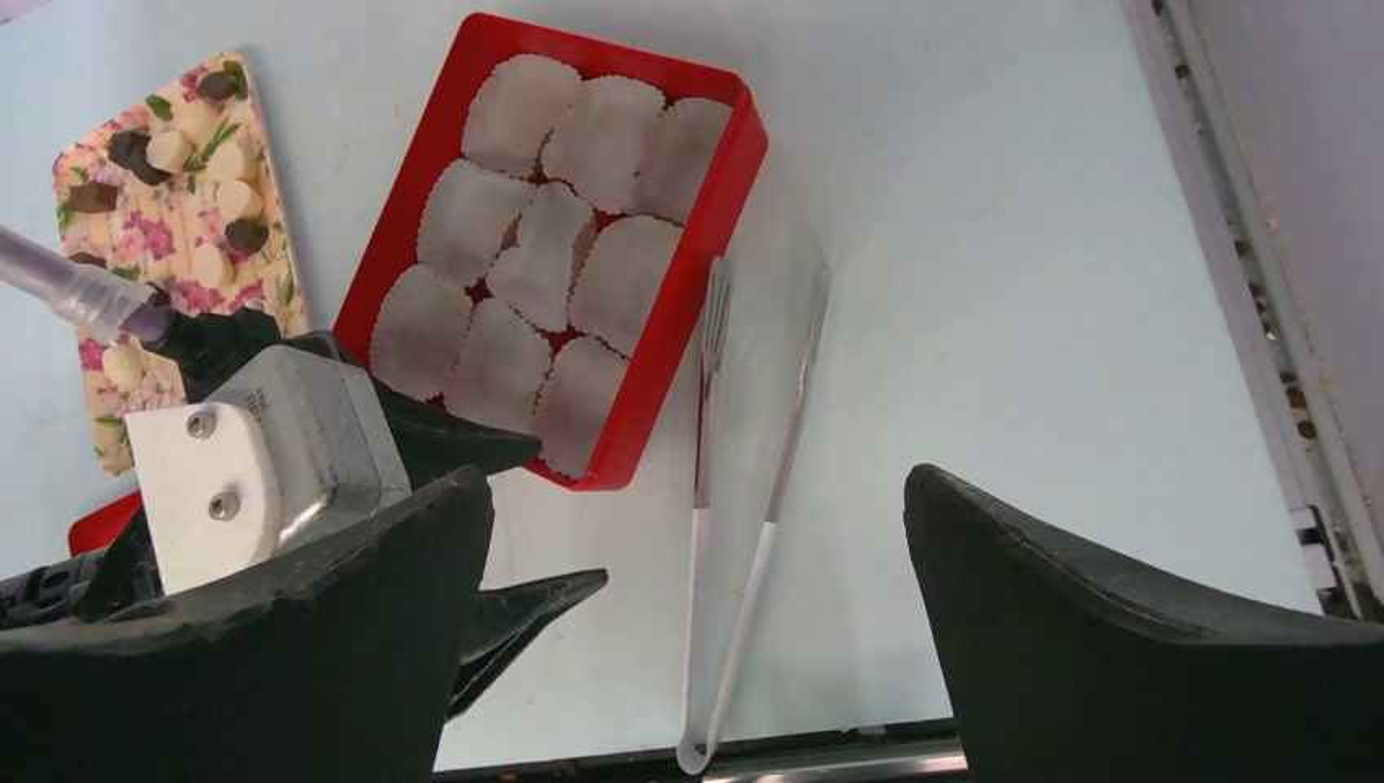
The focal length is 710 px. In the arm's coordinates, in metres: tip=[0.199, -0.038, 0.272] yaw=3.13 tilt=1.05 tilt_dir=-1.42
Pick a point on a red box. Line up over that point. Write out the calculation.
Red box: pixel (492, 39)
Going straight down, the gripper lands at: (831, 488)
Offset right in the image ≈ -0.202 m
Offset up in the image ≈ 0.291 m
Image right, in the arm's axes = (cos(yaw), sin(yaw)) = (cos(3.13), sin(3.13)) = (-1.000, 0.012)
Image up, in the arm's axes = (-sin(yaw), cos(yaw)) = (-0.012, -1.000)
Move = offset right × image right + offset up × image up = -0.202 × (-1.000, 0.012) + 0.291 × (-0.012, -1.000) = (0.199, -0.293) m
Target = tip + move = (0.199, -0.038) + (0.199, -0.293) = (0.398, -0.331) m
Length of the move = √(0.199² + (-0.293)²) = 0.354 m
Lined up before the move (within 0.02 m)? 0.354 ≥ 0.02, so no
